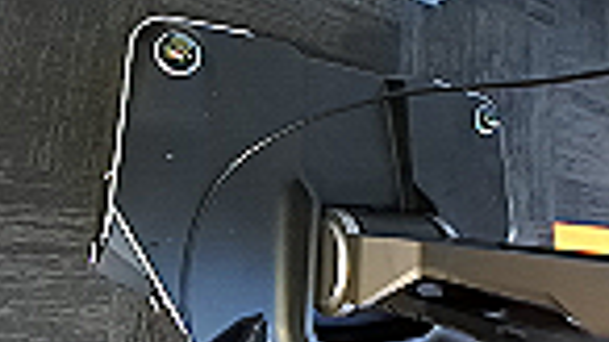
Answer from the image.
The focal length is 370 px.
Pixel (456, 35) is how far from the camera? about 105.9 cm
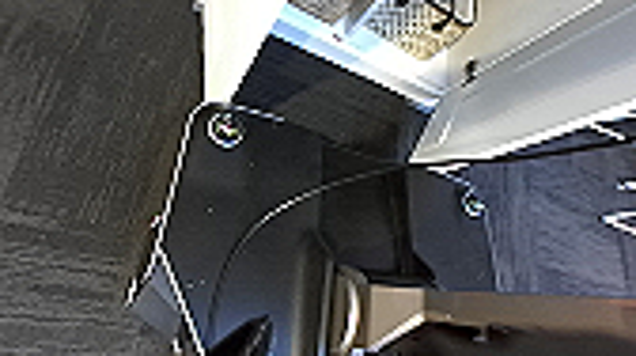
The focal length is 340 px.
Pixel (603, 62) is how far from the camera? about 65.0 cm
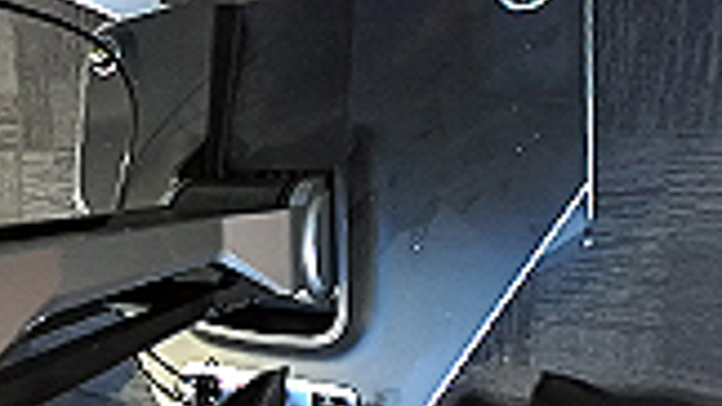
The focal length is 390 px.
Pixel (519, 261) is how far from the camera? about 36.9 cm
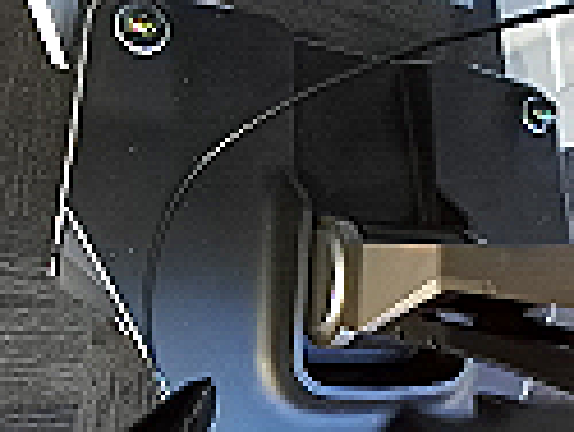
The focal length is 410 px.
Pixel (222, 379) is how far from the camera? about 37.7 cm
